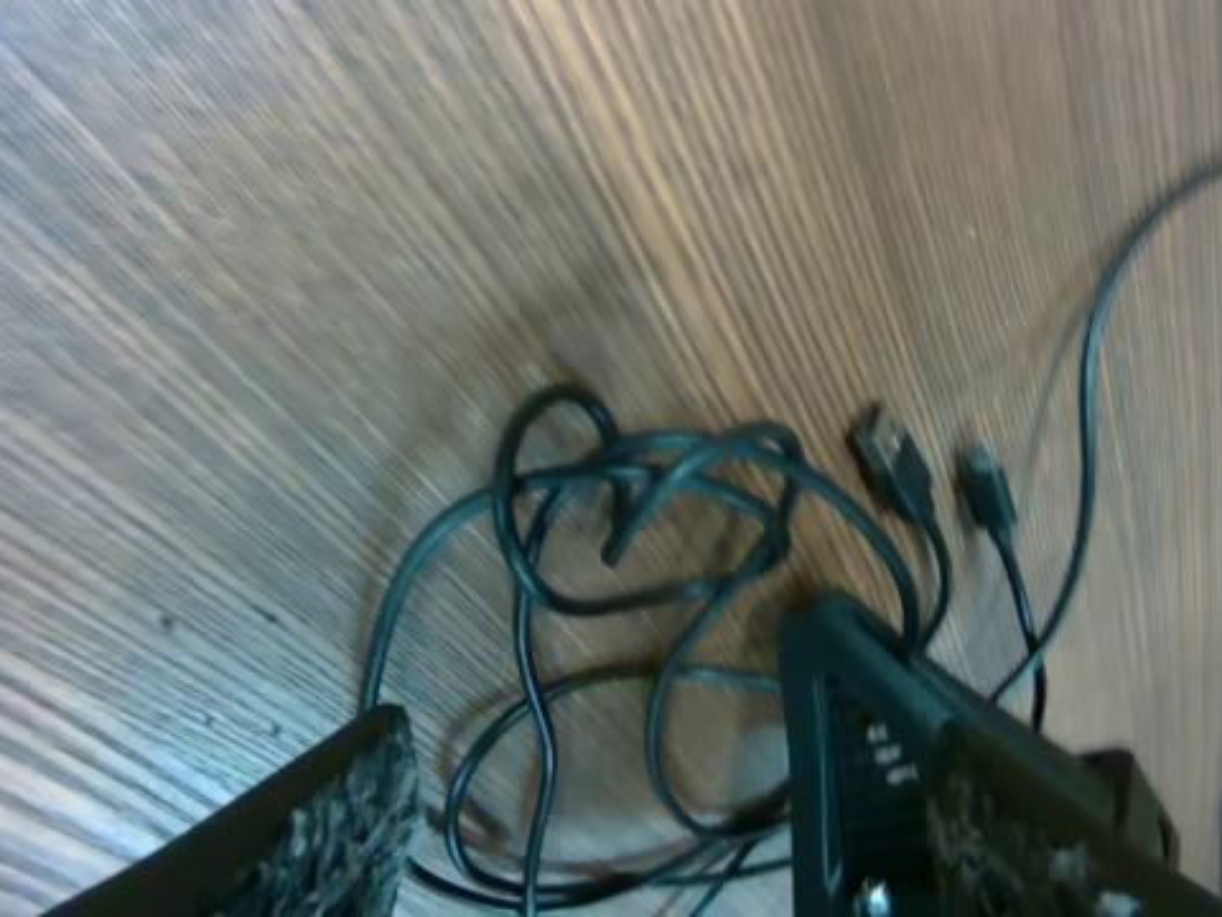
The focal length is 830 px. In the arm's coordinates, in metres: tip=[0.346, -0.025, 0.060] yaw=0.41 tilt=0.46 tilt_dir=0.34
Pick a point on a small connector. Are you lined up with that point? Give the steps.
Small connector: at (882, 444)
Going straight down, the gripper lands at: (503, 472)
Error right in the image ≈ 0.089 m
Error up in the image ≈ -0.011 m, ignoring height (the point only appears above the landing spot because of the viewpoint)
Image right, in the arm's axes = (cos(yaw), sin(yaw)) = (cos(0.41), sin(0.41)) = (0.917, 0.399)
Image up, in the arm's axes = (-sin(yaw), cos(yaw)) = (-0.399, 0.917)
Move = error right × image right + error up × image up = 0.089 × (0.917, 0.399) + (-0.011) × (-0.399, 0.917) = (0.086, 0.025) m
Target = tip + move = (0.346, -0.025) + (0.086, 0.025) = (0.432, 0.000) m
Length of the move = √(0.086² + 0.025²) = 0.090 m
Lined up (within 0.02 m)? 0.090 ≥ 0.02, so no
